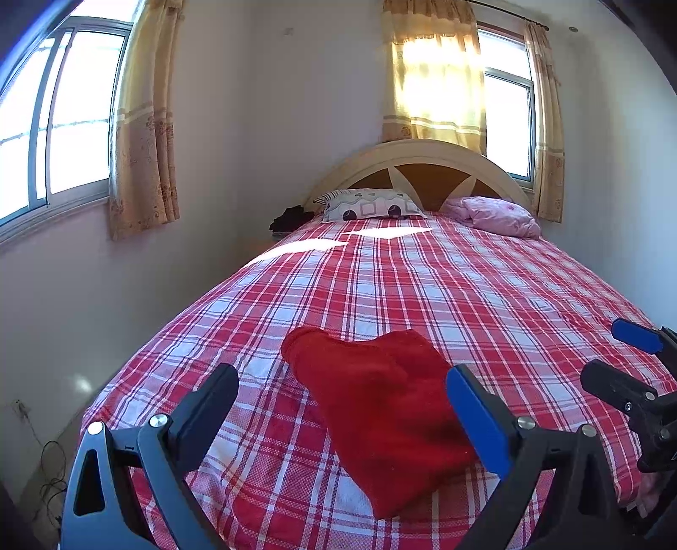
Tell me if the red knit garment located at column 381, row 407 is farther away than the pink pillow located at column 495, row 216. no
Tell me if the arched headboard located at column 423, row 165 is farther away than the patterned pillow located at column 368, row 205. yes
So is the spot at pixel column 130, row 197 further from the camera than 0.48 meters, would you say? yes
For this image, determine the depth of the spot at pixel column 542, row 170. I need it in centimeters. about 135.1 centimeters
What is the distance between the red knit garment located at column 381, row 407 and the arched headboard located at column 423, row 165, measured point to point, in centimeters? about 173.6 centimeters
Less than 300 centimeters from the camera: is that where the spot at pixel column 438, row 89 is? yes
